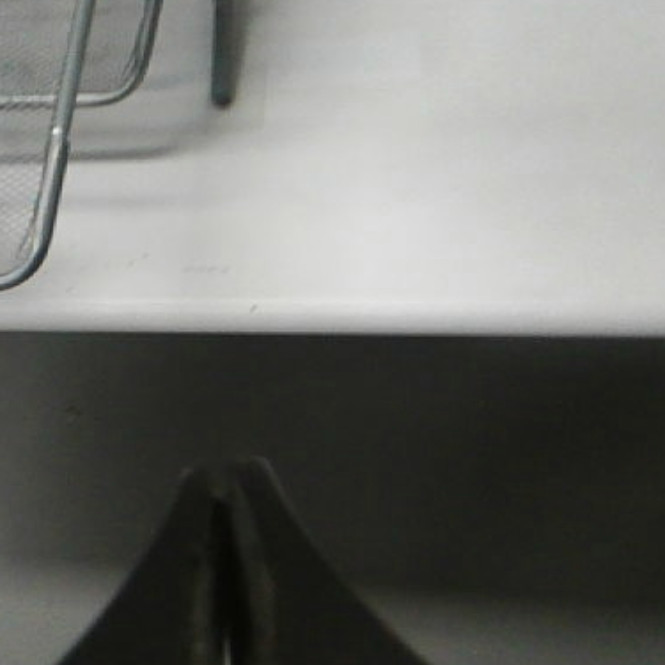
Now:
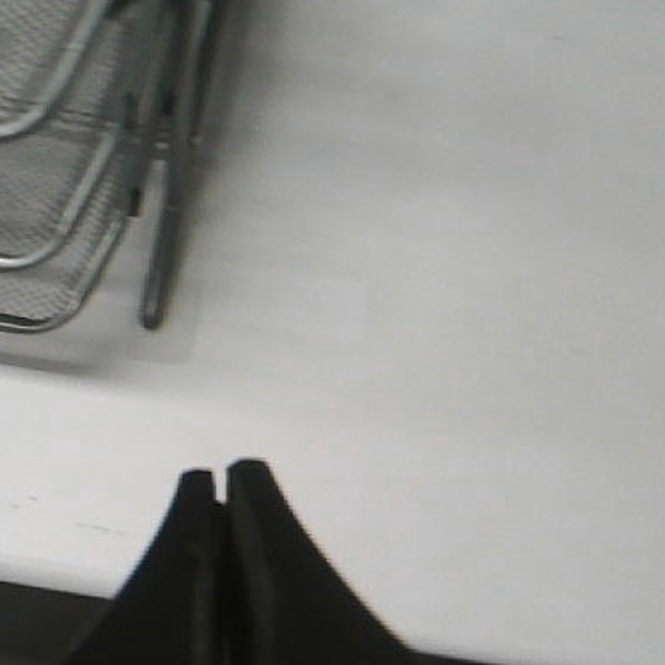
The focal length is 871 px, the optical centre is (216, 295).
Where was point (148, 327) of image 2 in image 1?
[220, 107]
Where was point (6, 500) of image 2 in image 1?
[121, 264]
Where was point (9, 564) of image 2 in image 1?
[131, 312]
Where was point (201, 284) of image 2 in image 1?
[263, 65]
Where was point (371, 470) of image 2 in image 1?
[440, 179]
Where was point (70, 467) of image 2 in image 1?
[170, 229]
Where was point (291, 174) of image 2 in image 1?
out of view
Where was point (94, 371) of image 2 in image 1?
[180, 152]
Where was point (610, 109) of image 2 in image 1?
out of view
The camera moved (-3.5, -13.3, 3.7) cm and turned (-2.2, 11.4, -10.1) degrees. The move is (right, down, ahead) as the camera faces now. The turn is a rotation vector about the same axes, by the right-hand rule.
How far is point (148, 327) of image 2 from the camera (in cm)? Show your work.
Match in image 1: (220, 107)
Lens distortion: small
Corrected for the turn = (220, 107) rotated by (2.2, -11.4, 10.1) degrees = (82, 57)
Shift in y = 57 - 327 = -270 px
Pixels from centre = 57 - 295 = -238 px
Depth = (focal length * move down - pixels from centre * move ahead) / shift = (871 * (-13.3) - (-238) * 3.7) / (-270) = (-11584.3 - (-880.6)) / (-270) = -10703.7 / (-270) = 39.6 cm
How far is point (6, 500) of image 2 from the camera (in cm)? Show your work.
Match in image 1: (121, 264)
Lens distortion: small
Corrected for the turn = (121, 264) rotated by (2.2, -11.4, 10.1) degrees = (-50, 196)
Shift in y = 196 - 500 = -304 px
Pixels from centre = 196 - 295 = -99 px
Depth = (focal length * move down - pixels from centre * move ahead) / shift = (871 * (-13.3) - (-99) * 3.7) / (-304) = (-11584.3 - (-366.3)) / (-304) = -11218 / (-304) = 36.9 cm
